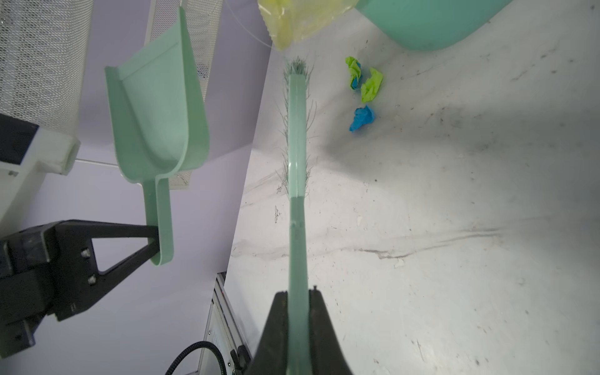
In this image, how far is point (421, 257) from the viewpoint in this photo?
0.176 metres

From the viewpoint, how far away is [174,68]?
8.01 inches

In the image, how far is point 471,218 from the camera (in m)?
0.153

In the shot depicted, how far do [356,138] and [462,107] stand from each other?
0.338 feet

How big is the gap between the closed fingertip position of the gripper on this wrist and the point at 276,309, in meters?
0.017

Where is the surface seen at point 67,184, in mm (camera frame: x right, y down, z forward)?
(-418, 6, 385)

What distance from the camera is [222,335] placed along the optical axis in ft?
1.619

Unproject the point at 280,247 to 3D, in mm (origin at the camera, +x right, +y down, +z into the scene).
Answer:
(-26, 104, 351)

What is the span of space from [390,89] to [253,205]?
0.335 m

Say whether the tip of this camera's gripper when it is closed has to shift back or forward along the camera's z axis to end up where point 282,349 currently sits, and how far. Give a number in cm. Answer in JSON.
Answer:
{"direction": "back", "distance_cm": 3.1}

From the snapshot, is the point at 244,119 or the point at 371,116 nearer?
the point at 371,116

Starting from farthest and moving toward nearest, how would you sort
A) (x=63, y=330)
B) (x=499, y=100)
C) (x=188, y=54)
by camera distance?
1. (x=63, y=330)
2. (x=188, y=54)
3. (x=499, y=100)

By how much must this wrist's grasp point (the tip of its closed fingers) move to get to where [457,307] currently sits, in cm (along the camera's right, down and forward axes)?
(11.8, 3.5, 5.8)

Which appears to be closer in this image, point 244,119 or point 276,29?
point 276,29

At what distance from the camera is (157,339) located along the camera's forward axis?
54.9 centimetres

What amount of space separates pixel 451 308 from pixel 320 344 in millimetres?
146

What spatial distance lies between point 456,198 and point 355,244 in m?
0.105

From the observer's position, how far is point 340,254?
246mm

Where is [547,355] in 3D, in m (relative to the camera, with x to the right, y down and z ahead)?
(0.141, 0.092, 0.118)

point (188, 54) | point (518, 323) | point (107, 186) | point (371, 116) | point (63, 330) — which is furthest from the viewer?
point (63, 330)

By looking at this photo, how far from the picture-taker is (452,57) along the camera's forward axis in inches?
6.97

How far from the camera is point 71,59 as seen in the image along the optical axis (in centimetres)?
28.0

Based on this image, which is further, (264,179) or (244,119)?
(244,119)

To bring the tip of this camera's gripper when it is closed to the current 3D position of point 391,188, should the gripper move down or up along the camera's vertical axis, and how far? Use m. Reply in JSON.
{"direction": "up", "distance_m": 0.044}

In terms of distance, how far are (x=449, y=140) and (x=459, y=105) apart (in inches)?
1.07

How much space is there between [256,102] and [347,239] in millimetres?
415

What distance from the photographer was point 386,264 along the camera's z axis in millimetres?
200
